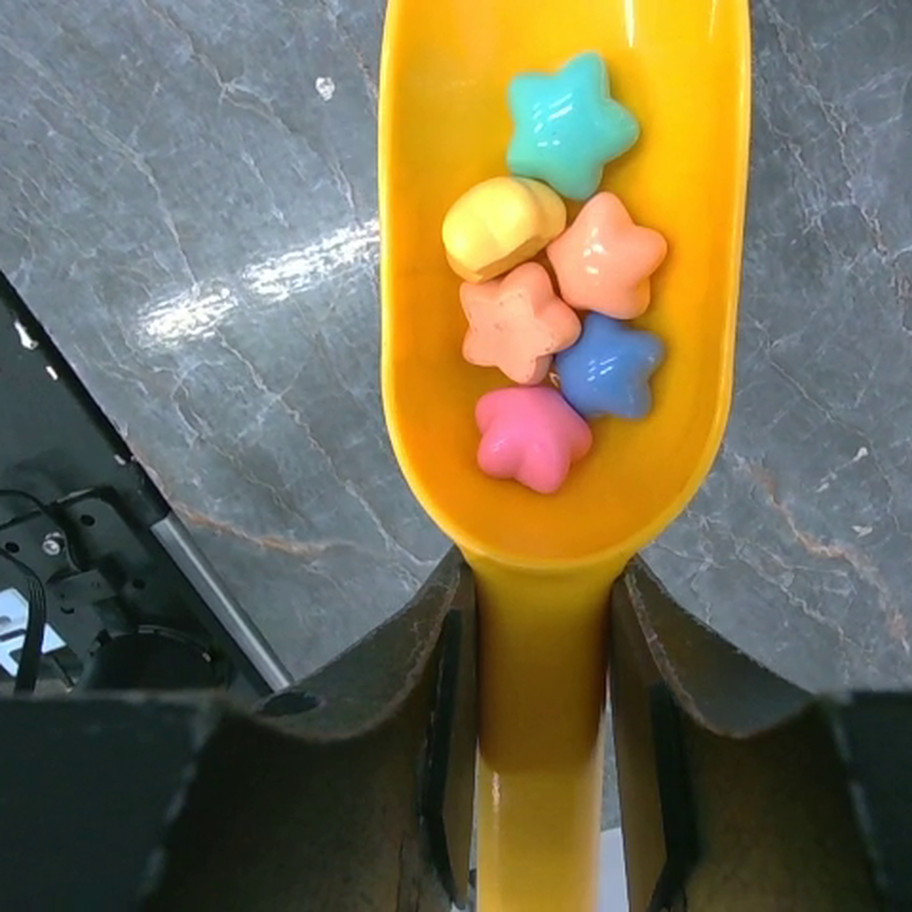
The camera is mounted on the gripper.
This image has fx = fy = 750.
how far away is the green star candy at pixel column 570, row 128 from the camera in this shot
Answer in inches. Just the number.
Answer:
4.7
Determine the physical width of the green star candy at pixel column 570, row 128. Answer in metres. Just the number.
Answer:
0.021
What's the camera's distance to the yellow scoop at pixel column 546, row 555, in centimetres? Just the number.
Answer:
11.8
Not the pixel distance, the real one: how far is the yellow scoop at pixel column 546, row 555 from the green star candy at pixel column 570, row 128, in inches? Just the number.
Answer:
2.7
